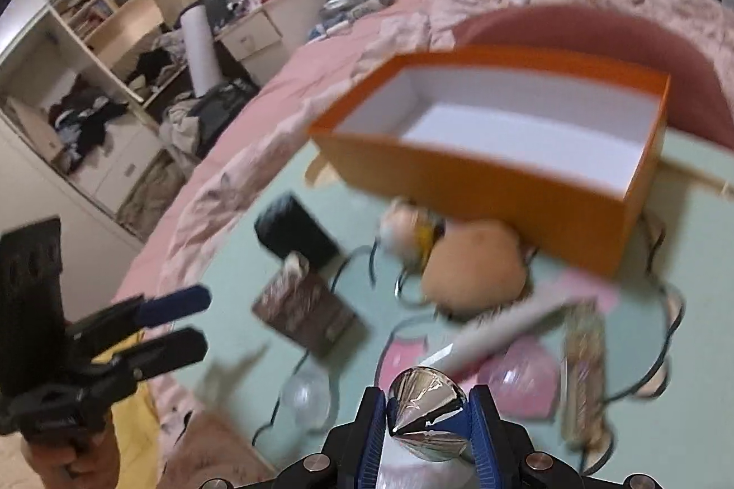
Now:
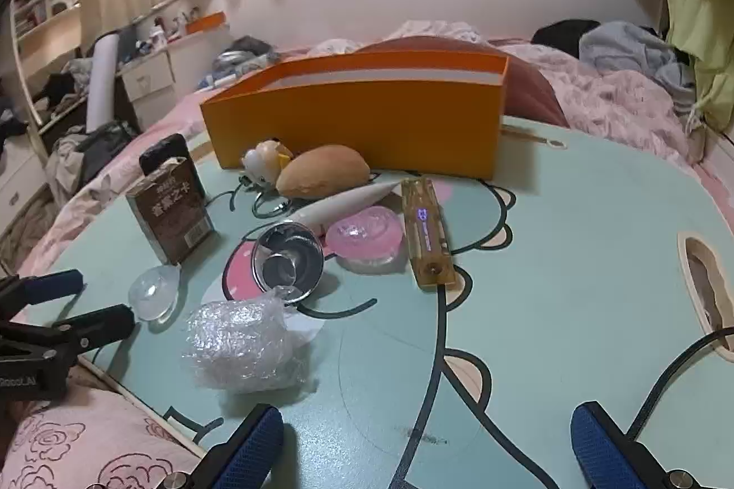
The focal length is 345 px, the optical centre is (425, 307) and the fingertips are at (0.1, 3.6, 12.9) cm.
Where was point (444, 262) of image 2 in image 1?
[595, 424]
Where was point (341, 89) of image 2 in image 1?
[485, 168]
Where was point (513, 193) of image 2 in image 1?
[683, 299]
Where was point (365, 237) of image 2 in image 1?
[518, 386]
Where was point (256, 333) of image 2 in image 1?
out of view
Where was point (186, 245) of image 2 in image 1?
[328, 340]
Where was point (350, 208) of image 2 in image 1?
[503, 341]
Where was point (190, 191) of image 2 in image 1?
[322, 296]
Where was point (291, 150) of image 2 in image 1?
[432, 214]
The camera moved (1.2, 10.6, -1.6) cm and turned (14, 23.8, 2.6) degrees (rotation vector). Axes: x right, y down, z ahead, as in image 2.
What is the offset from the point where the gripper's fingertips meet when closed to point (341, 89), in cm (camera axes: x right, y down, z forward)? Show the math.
Same point in image 1: (485, 168)
Lens distortion: too large to triangulate
Estimated depth ≈ 17.9 cm
Right of the camera ≈ -5.2 cm
Down from the camera ≈ -13.6 cm
Offset = (right, down, depth) - fingertips = (-5.2, -13.6, 17.9) - (0.1, 3.6, 12.9) = (-5.3, -17.2, 5.0) cm
Would closing now pinch that exact spot? no
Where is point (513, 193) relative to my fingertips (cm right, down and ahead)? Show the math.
Same point in image 1: (683, 299)
Lens distortion: noticeable, but triangulation still works here
Without the rotation = (683, 299) rotated by (-14, -23.8, -2.6) degrees = (508, 372)
Parallax in y = 372 - 193 = 179 px
Pixels from centre = 372 - 307 = 65 px
Depth = (focal length * move down - pixels from centre * move ahead) / parallax = (345 * 10.6 - 65 * (-1.6)) / 179 = (3657 - (-104)) / 179 = 3761 / 179 = 21.0 cm
Right of the camera ≈ 5.7 cm
Down from the camera ≈ -7.4 cm
Offset = (right, down, depth) - fingertips = (5.7, -7.4, 21.0) - (0.1, 3.6, 12.9) = (5.6, -11.0, 8.1) cm
Would closing now pinch that exact spot? no
